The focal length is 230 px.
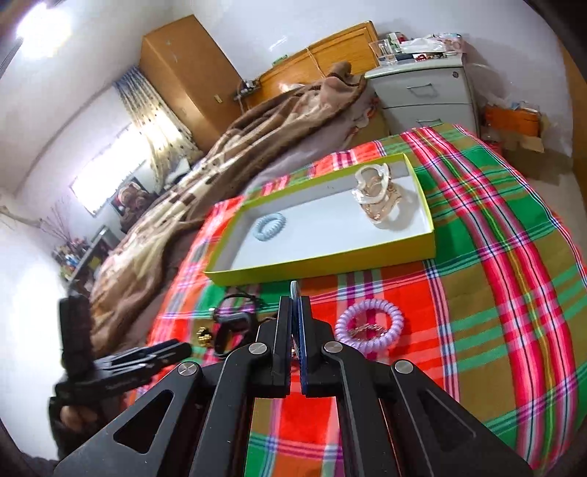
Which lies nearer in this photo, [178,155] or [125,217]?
[125,217]

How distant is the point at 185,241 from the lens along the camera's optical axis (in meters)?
0.580

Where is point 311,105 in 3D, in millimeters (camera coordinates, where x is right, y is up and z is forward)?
(94, 684, 942)

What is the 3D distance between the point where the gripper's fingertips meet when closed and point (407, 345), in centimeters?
9.3

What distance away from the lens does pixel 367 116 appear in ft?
2.533

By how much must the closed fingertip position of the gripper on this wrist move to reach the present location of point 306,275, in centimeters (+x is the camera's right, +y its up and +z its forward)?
(1.4, 0.7, 10.2)

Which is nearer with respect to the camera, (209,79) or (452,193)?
(452,193)

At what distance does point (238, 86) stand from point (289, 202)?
1.997m

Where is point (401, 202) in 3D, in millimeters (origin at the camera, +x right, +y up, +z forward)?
(127, 51, 238)

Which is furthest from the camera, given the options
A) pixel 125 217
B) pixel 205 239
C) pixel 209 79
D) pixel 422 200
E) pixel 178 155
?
pixel 178 155

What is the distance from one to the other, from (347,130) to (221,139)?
3.065 feet

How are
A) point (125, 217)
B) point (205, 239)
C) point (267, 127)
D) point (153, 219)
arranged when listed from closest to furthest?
point (205, 239) → point (267, 127) → point (153, 219) → point (125, 217)

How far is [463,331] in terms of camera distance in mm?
121

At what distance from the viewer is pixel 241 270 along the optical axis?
0.251 m

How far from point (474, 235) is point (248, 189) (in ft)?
1.848

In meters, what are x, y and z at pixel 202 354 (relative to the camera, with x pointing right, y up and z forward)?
(-0.107, -0.129, 0.233)

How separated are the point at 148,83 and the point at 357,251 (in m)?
2.953

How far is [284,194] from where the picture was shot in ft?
1.135

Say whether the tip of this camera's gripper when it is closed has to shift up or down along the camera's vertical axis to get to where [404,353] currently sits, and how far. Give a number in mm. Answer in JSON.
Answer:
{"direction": "down", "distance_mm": 42}

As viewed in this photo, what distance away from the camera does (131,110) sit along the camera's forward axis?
1723 mm

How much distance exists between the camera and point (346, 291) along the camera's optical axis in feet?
0.664

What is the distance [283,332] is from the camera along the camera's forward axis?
0.289ft

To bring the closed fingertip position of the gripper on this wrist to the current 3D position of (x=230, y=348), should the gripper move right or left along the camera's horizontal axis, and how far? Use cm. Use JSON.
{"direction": "left", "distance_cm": 6.8}

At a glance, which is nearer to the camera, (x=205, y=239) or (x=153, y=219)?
(x=205, y=239)

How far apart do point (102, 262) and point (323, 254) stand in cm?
262.3

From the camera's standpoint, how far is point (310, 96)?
94.3 centimetres

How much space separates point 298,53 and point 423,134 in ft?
4.460
